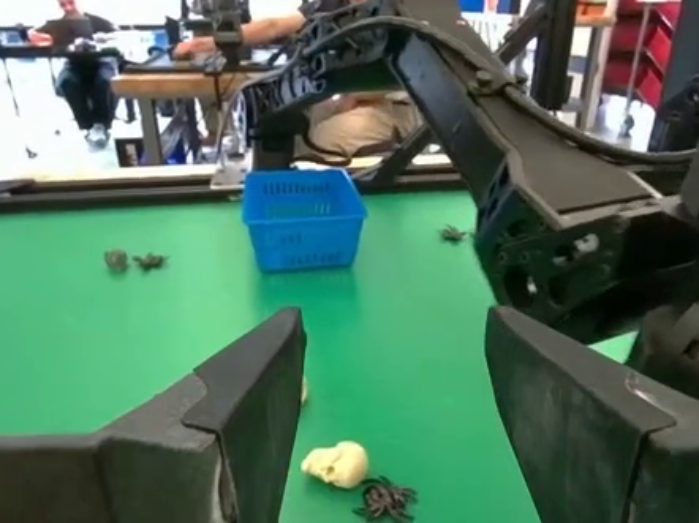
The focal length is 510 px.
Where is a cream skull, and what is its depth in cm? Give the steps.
Position in the image: (339, 463)
Opposite edges: (301, 465), (367, 465)
Apparent span = 367 - 301 = 66 px
Real span: about 3.6 cm
Distance = focal length * real span / apparent span = 510 * 3.6 / 66 = 27.8 cm
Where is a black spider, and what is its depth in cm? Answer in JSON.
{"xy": [385, 501], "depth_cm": 26.0}
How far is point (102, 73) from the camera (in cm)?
335.1
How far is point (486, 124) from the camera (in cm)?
24.2
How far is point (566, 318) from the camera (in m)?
0.188
